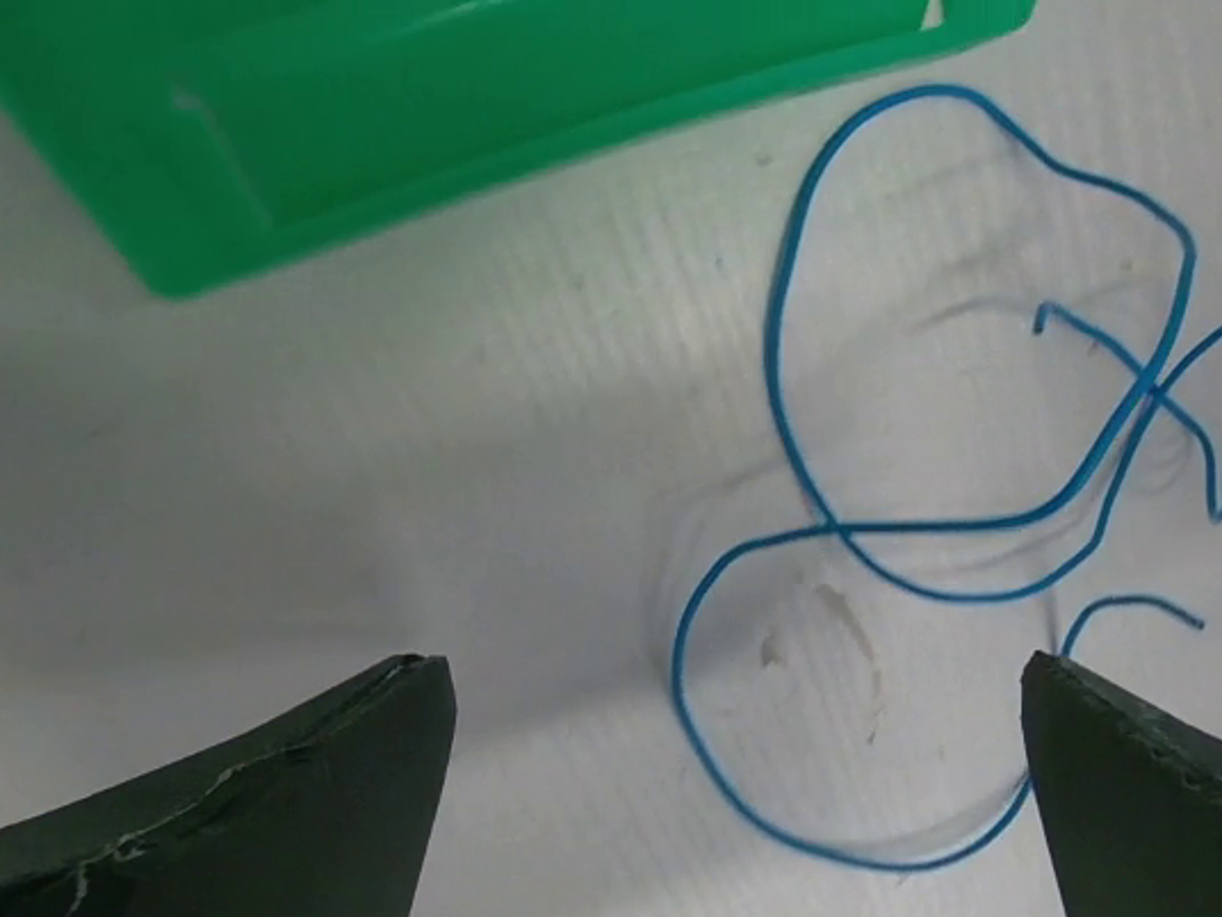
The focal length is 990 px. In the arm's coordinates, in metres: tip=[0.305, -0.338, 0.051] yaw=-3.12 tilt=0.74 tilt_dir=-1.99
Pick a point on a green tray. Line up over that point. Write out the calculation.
Green tray: at (249, 126)
Going straight down, the gripper lands at: (684, 634)
Error right in the picture: about -0.057 m
Error up in the picture: about 0.071 m
Picture right, in the arm's axes = (cos(yaw), sin(yaw)) = (cos(-3.12), sin(-3.12)) = (-1.000, -0.022)
Picture up, in the arm's axes = (-sin(yaw), cos(yaw)) = (0.022, -1.000)
Move = error right * picture right + error up * picture up = -0.057 * (-1.000, -0.022) + 0.071 * (0.022, -1.000) = (0.059, -0.070) m
Target = tip + move = (0.305, -0.338) + (0.059, -0.070) = (0.364, -0.408) m
Distance to move = sqrt(0.059^2 + (-0.070)^2) = 0.092 m
Lined up to begin with (within 0.02 m)? 0.092 >= 0.02, so no
